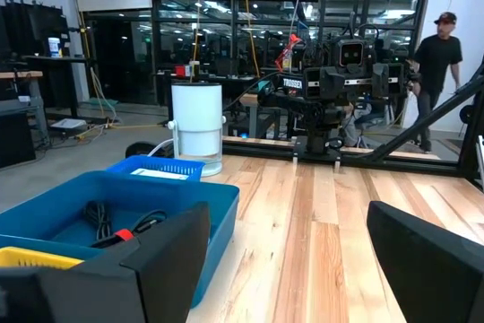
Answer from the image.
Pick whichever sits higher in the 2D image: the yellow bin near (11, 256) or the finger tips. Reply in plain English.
In the 2D image, the finger tips appear higher than the yellow bin near (11, 256).
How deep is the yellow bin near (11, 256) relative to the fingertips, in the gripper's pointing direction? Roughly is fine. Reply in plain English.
Estimated 0.13 m.
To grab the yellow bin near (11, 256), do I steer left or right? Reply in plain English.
left
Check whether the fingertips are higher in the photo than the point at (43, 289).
Yes.
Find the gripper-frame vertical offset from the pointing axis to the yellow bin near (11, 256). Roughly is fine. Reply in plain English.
Looks like 0.12 m down.
